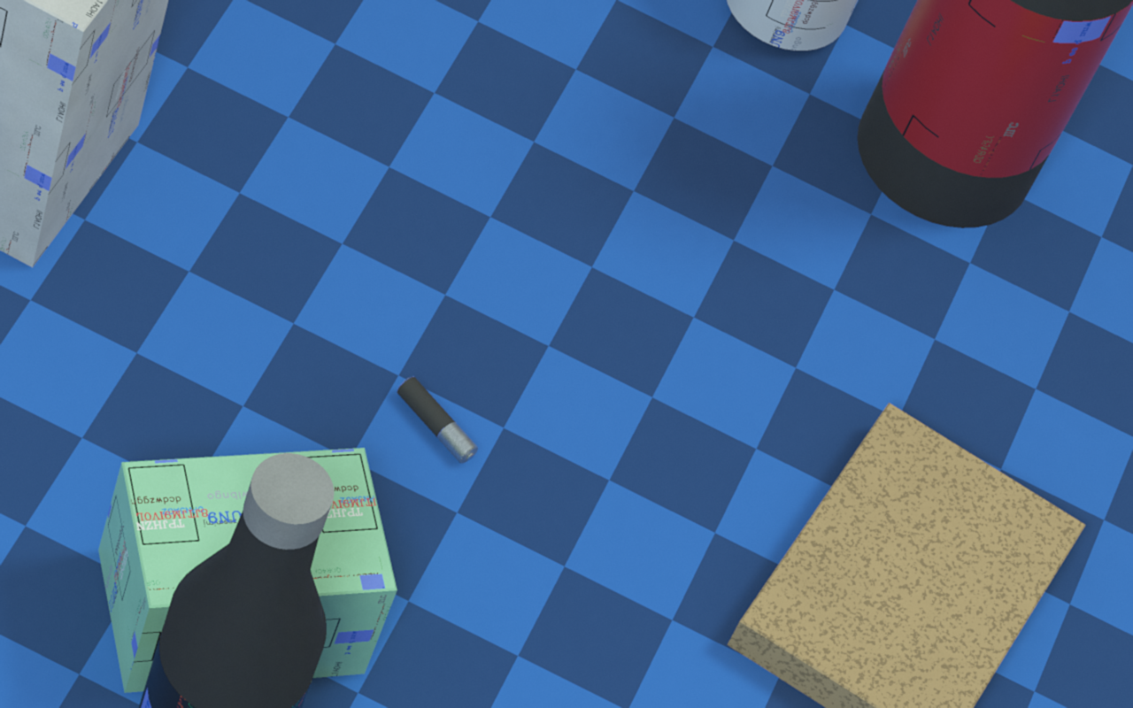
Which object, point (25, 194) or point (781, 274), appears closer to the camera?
point (25, 194)

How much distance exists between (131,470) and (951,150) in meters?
0.444

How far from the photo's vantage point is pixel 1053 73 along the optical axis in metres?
1.725

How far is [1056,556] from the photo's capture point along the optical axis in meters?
1.692

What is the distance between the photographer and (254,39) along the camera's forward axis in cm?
177.9

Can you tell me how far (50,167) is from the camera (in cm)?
161.8

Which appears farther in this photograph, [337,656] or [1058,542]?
[1058,542]

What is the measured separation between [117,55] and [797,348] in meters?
0.345

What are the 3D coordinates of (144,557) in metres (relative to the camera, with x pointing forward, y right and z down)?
(1.523, -0.168, 0.081)

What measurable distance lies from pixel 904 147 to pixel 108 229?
375 mm

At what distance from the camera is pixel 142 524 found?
1.531m

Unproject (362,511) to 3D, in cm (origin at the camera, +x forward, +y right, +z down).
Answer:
(156.0, -8.3, 6.4)

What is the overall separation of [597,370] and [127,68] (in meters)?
0.249

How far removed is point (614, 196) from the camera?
1.777 metres

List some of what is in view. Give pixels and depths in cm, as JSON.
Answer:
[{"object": "bottle", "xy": [250, 603], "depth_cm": 139.6}, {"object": "battery", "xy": [437, 419], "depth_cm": 166.8}]

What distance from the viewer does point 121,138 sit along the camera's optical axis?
171.4 centimetres

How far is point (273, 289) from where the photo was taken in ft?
5.576

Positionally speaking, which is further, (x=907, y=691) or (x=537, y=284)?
(x=537, y=284)
